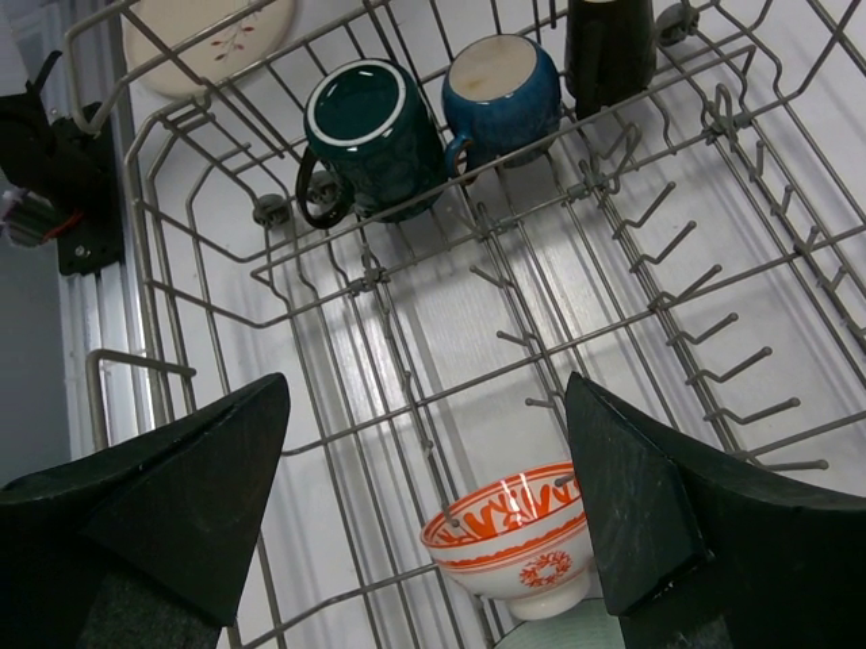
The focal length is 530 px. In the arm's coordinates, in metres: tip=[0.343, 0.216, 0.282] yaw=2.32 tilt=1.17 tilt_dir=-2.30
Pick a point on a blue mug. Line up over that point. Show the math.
Blue mug: at (501, 81)
Going straight down, the gripper lands at: (513, 444)
Offset right in the picture ~ 0.011 m (measured in the arm's xy plane; from this camera angle, the point appears left of the landing spot)
Offset up in the picture ~ 0.231 m
Picture right, in the arm's axes = (cos(yaw), sin(yaw)) = (cos(2.32), sin(2.32)) = (-0.681, 0.732)
Picture up, in the arm's axes = (-sin(yaw), cos(yaw)) = (-0.732, -0.681)
Move = offset right * picture right + offset up * picture up = 0.011 * (-0.681, 0.732) + 0.231 * (-0.732, -0.681) = (-0.177, -0.149) m
Goal = tip + move = (0.343, 0.216) + (-0.177, -0.149) = (0.166, 0.067) m
Length of the move = sqrt((-0.177)**2 + (-0.149)**2) = 0.231 m
Lined up before the move (within 0.02 m)? 0.231 >= 0.02, so no
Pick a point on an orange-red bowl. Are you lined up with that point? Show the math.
Orange-red bowl: at (521, 542)
Going straight down, the gripper lands at: (513, 444)
Offset right in the picture ~ 0.014 m
Offset up in the picture ~ -0.055 m
Picture right, in the arm's axes = (cos(yaw), sin(yaw)) = (cos(2.32), sin(2.32)) = (-0.681, 0.732)
Picture up, in the arm's axes = (-sin(yaw), cos(yaw)) = (-0.732, -0.681)
Move = offset right * picture right + offset up * picture up = 0.014 * (-0.681, 0.732) + (-0.055) * (-0.732, -0.681) = (0.031, 0.048) m
Goal = tip + move = (0.343, 0.216) + (0.031, 0.048) = (0.374, 0.264) m
Length of the move = sqrt(0.031**2 + 0.048**2) = 0.057 m
Lined up (within 0.02 m)? 0.057 >= 0.02, so no
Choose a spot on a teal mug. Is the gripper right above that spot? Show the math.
Teal mug: at (372, 135)
Going straight down, the gripper lands at: (513, 444)
Offset right in the picture ~ -0.070 m
Offset up in the picture ~ 0.186 m
Picture right, in the arm's axes = (cos(yaw), sin(yaw)) = (cos(2.32), sin(2.32)) = (-0.681, 0.732)
Picture up, in the arm's axes = (-sin(yaw), cos(yaw)) = (-0.732, -0.681)
Move = offset right * picture right + offset up * picture up = -0.070 * (-0.681, 0.732) + 0.186 * (-0.732, -0.681) = (-0.088, -0.178) m
Goal = tip + move = (0.343, 0.216) + (-0.088, -0.178) = (0.255, 0.038) m
Length of the move = sqrt((-0.088)**2 + (-0.178)**2) = 0.199 m
Lined up (within 0.02 m)? 0.199 >= 0.02, so no
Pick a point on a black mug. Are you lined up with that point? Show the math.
Black mug: at (609, 46)
Going straight down, the gripper lands at: (513, 444)
Offset right in the picture ~ 0.084 m
Offset up in the picture ~ 0.255 m
Picture right, in the arm's axes = (cos(yaw), sin(yaw)) = (cos(2.32), sin(2.32)) = (-0.681, 0.732)
Picture up, in the arm's axes = (-sin(yaw), cos(yaw)) = (-0.732, -0.681)
Move = offset right * picture right + offset up * picture up = 0.084 * (-0.681, 0.732) + 0.255 * (-0.732, -0.681) = (-0.244, -0.112) m
Goal = tip + move = (0.343, 0.216) + (-0.244, -0.112) = (0.099, 0.104) m
Length of the move = sqrt((-0.244)**2 + (-0.112)**2) = 0.268 m
Lined up (within 0.02 m)? 0.268 >= 0.02, so no
